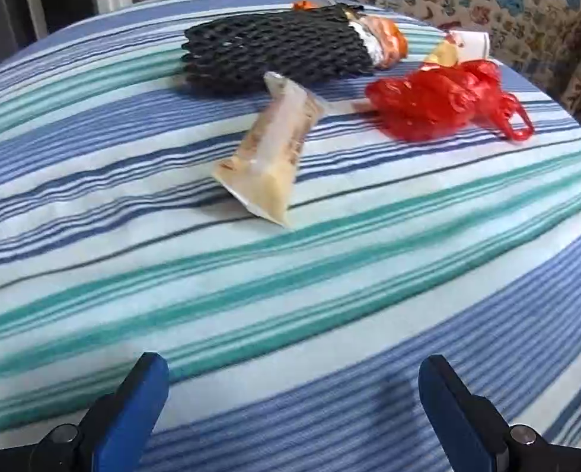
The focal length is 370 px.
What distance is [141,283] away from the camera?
133 mm

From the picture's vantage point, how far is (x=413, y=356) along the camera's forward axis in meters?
0.127

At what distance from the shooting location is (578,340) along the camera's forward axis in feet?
0.450

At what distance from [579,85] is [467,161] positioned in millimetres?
739

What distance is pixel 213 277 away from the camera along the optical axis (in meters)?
0.138

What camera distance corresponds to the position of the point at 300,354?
12.4 cm

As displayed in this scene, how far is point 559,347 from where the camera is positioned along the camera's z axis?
0.440 ft

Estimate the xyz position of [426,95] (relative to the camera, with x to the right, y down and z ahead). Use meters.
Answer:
(0.076, -0.080, 0.186)

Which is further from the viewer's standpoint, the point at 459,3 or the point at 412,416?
the point at 459,3

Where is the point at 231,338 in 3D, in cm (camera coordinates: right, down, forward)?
(-2.1, 3.6, 12.5)

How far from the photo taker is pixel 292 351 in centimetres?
12.4

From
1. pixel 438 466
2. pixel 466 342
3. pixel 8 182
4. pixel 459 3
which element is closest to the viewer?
pixel 438 466

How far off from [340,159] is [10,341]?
0.577 feet

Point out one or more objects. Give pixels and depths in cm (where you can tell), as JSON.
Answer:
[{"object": "crumpled red plastic bag", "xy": [443, 100], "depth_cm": 18.2}, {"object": "orange-and-silver wrapper", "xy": [384, 38], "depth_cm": 24.0}, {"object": "black foam net sleeve", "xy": [271, 47]}, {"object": "beige snack wrapper", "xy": [271, 147], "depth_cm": 15.1}]

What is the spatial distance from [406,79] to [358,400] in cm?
17.3

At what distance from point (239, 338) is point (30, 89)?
25.7 centimetres

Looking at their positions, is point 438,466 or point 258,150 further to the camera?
point 258,150

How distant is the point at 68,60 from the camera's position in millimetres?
245
